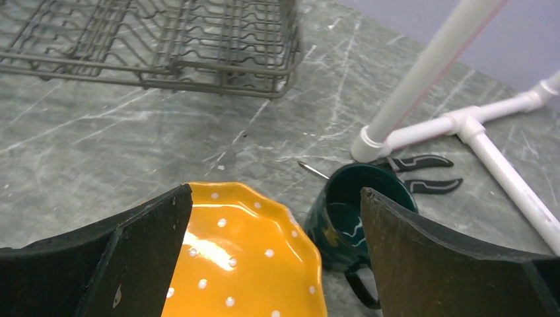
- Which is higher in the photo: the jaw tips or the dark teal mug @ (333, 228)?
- The jaw tips
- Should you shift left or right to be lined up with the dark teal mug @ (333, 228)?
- Right
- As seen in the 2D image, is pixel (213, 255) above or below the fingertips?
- Below
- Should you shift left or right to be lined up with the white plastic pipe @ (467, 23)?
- Right
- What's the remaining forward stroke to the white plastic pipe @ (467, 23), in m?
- 0.124 m
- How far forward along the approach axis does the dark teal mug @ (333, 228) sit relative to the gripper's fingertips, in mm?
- 24 mm
